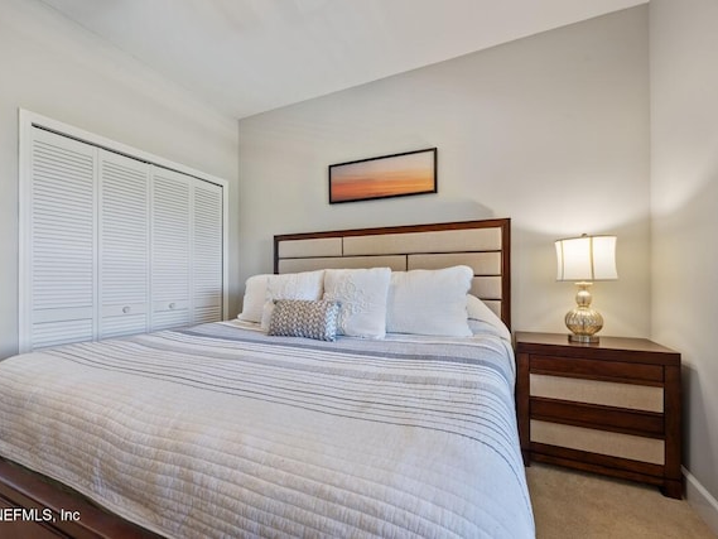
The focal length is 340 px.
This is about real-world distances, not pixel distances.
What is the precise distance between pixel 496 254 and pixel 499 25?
57.5 inches

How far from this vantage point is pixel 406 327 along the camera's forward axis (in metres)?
2.02

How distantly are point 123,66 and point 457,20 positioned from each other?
7.55 feet

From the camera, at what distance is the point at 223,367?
1.26 metres

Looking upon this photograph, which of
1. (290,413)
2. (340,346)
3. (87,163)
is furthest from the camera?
(87,163)

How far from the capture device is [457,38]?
90.6 inches

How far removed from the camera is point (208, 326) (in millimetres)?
2264

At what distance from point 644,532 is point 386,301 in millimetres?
1481

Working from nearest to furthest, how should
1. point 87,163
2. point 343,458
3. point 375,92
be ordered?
point 343,458 < point 87,163 < point 375,92

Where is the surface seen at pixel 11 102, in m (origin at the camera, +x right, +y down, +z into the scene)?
(-1.91, -0.92, 1.78)

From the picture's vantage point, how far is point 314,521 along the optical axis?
0.59 meters

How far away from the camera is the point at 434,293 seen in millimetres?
2012

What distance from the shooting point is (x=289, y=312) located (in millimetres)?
1956

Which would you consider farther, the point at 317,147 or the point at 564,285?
the point at 317,147

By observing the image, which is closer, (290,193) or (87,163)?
(87,163)

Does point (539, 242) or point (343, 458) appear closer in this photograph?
point (343, 458)

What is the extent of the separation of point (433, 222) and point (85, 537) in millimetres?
2386

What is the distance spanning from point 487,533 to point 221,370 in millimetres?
991

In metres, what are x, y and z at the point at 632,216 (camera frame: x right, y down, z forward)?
(1.64, -0.32, 2.11)

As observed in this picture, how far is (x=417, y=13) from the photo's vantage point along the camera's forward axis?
205 centimetres

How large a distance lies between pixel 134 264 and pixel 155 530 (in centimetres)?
211

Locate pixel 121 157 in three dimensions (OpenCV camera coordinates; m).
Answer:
(-1.67, -0.79, 2.31)

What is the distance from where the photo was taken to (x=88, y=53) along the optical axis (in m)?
2.13
